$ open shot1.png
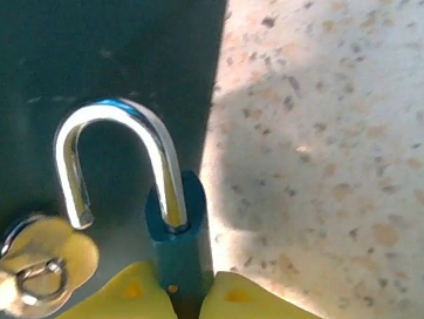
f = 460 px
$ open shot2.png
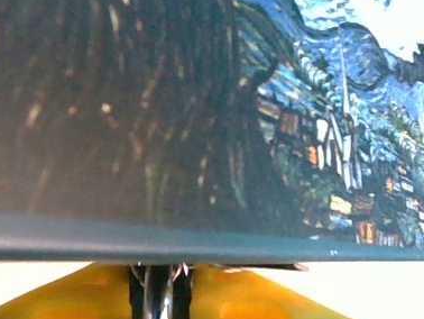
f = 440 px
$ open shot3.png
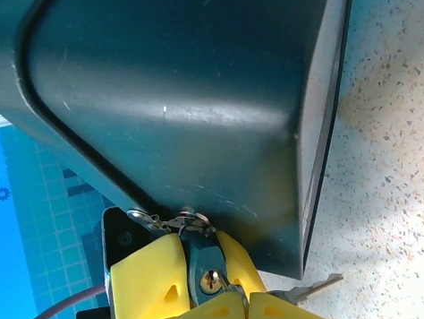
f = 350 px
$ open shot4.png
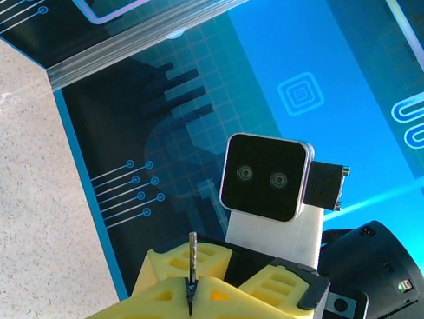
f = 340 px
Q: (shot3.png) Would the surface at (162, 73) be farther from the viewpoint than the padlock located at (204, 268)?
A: No.
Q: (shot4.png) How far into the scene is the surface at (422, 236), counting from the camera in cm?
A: 63.5 centimetres.
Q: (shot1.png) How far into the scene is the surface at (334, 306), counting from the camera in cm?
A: 9.3 centimetres.
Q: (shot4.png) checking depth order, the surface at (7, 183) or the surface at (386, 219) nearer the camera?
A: The surface at (7, 183).
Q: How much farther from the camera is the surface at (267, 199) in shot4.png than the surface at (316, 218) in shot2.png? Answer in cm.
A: 10.0 centimetres.
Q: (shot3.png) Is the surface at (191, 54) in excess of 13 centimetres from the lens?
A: No.
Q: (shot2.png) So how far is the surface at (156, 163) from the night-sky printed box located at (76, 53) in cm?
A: 1.6 centimetres.
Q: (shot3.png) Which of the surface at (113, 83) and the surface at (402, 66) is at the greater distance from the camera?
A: The surface at (402, 66).
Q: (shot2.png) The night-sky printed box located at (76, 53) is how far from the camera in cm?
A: 4.3 centimetres.
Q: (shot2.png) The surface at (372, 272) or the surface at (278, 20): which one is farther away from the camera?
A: The surface at (372, 272).
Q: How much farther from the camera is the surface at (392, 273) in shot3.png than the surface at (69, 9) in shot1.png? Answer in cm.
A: 15.0 centimetres.
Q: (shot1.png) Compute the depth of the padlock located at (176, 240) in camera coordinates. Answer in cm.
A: 7.9 centimetres.
